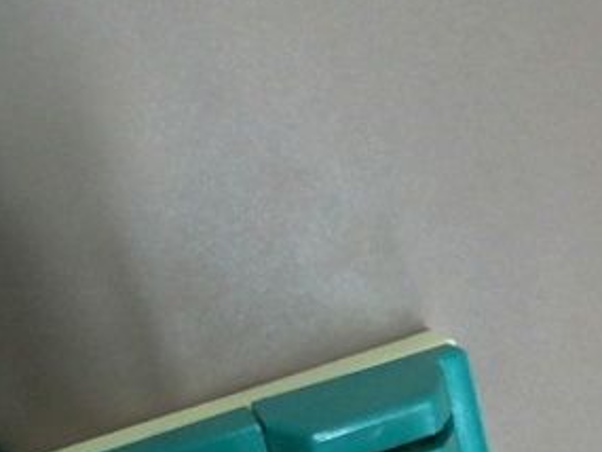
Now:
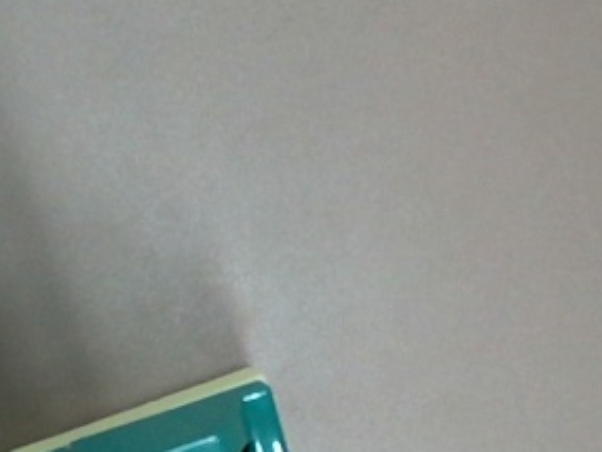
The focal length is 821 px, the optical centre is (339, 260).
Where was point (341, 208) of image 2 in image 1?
[533, 160]
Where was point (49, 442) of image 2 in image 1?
[225, 401]
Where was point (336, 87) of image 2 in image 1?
[533, 27]
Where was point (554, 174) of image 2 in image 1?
out of view
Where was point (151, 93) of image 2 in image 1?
[337, 27]
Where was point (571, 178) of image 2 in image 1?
out of view
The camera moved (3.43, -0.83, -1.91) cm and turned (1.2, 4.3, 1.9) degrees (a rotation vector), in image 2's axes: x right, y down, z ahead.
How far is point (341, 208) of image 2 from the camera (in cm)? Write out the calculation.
In image 1: (533, 160)
Lens distortion: small
Corrected for the turn = (533, 160) rotated by (-1.2, -4.3, -1.9) degrees = (466, 173)
Shift in x = 466 − 341 = 125 px
Pixels from centre = 466 − 339 = 127 px
Depth = (focal length × move right − pixels from centre × move ahead) ÷ shift = (821 × 3.43 − 127 × (-1.91)) ÷ 125 = (2816.03 − (-242.57)) ÷ 125 = 3058.6 ÷ 125 = 24.5 cm
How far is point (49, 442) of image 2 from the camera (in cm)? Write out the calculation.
In image 1: (225, 401)
Lens distortion: small
Corrected for the turn = (225, 401) rotated by (-1.2, -4.3, -1.9) degrees = (166, 426)
Shift in x = 166 − 49 = 117 px
Pixels from centre = 166 − 339 = -173 px
Depth = (focal length × move right − pixels from centre × move ahead) ÷ shift = (821 × 3.43 − (-173) × (-1.91)) ÷ 117 = (2816.03 − 330.43) ÷ 117 = 2485.6 ÷ 117 = 21.2 cm
